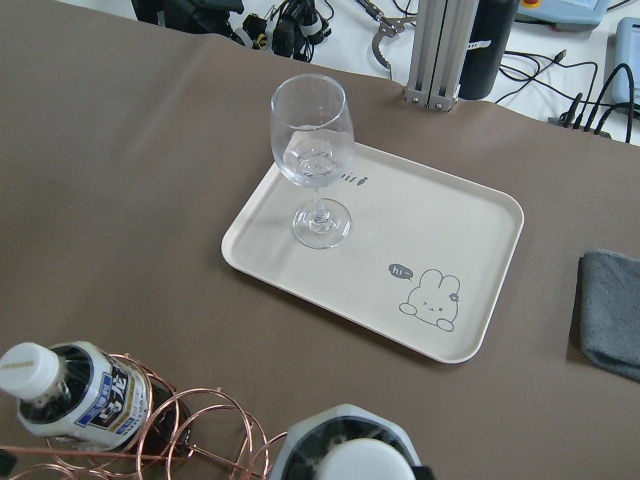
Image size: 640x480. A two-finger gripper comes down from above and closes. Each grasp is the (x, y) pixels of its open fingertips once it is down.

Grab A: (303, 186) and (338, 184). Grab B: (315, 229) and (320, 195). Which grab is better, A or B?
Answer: B

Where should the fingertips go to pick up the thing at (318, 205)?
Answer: [[302, 212], [339, 211]]

